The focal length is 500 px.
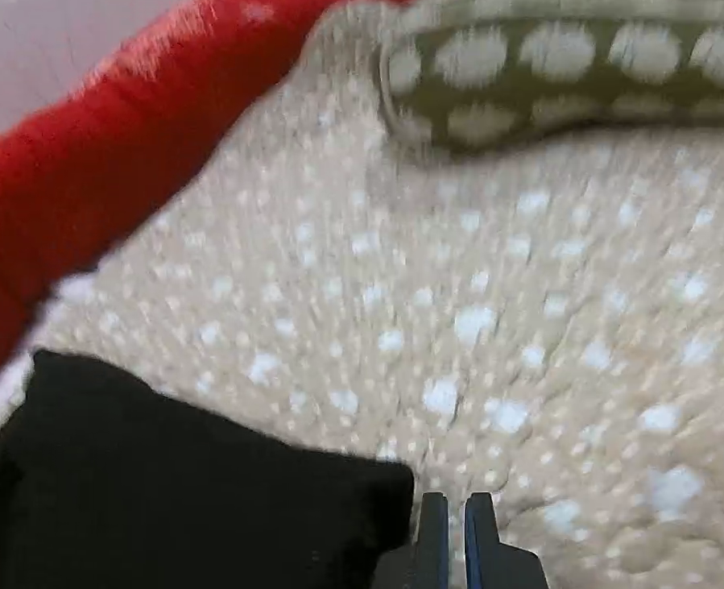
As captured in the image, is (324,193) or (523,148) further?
(324,193)

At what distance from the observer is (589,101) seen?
26.7 cm

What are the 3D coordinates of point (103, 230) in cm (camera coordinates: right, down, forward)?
(-25.8, -7.3, 44.8)

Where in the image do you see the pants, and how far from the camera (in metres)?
(159, 535), 0.133 metres

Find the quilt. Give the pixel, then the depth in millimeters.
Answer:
(682, 375), 142 millimeters

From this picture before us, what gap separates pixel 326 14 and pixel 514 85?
32.6 cm

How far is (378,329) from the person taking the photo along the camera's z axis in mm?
215

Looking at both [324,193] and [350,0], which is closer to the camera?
[324,193]

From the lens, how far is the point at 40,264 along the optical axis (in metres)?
0.406

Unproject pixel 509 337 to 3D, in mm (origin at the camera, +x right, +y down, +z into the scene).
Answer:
(56, 16, 184)

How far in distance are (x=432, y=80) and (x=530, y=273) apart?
0.149 m

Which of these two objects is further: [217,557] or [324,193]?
[324,193]

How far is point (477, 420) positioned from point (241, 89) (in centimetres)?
43.8

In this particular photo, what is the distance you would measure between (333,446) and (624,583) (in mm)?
109

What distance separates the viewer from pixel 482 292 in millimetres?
211

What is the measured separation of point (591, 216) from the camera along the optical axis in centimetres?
22.7

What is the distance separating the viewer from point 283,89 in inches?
19.52

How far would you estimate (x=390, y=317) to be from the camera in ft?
0.720

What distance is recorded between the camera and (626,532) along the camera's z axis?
0.365 ft
